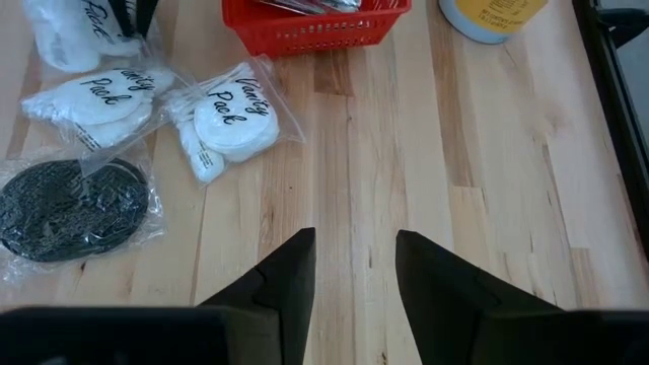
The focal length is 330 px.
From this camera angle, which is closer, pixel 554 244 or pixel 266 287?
pixel 266 287

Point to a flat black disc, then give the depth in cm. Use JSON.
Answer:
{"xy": [72, 207], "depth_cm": 23.0}

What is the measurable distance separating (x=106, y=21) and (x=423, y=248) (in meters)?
0.290

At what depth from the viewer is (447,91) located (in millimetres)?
352

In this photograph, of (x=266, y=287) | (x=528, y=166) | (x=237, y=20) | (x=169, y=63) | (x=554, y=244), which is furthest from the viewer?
(x=528, y=166)

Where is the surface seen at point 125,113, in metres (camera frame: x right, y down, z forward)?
(-0.146, -0.052, 0.240)

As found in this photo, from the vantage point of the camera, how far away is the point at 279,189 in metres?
0.280

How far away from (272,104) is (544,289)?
1.007 ft

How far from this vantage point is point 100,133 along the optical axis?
0.233 metres

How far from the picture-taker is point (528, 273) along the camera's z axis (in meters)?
0.308

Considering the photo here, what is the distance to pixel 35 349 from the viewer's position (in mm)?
37

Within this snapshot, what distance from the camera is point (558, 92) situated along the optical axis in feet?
1.275

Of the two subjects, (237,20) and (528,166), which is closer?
(237,20)

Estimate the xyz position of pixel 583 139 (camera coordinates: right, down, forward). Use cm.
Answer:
(29.8, -5.2, 37.4)

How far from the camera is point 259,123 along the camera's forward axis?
264 millimetres

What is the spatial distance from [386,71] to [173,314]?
1.126ft

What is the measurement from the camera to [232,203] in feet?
0.877

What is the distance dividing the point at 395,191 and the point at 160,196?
7.86 inches
